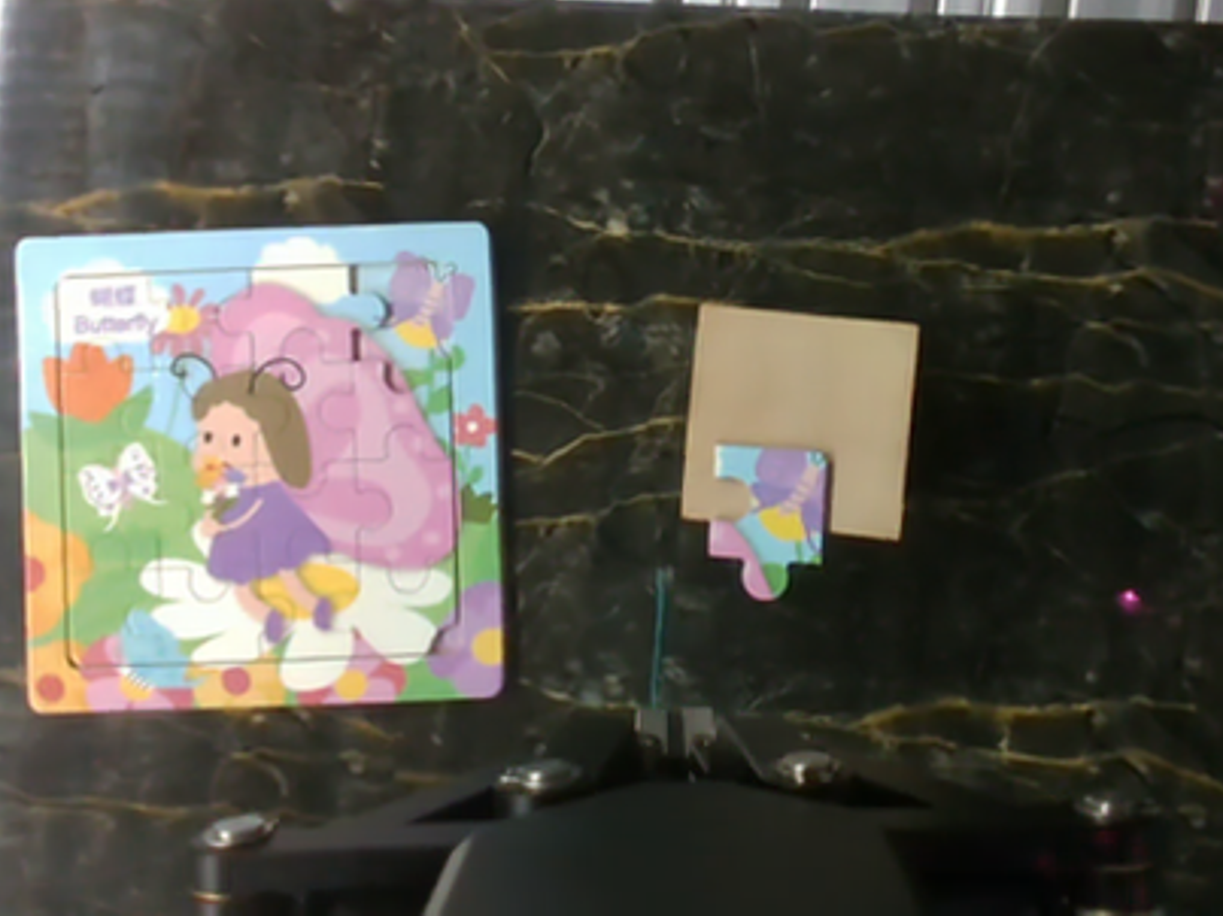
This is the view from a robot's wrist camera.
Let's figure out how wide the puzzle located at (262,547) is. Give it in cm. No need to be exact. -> 15cm
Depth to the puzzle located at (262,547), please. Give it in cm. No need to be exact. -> 42cm
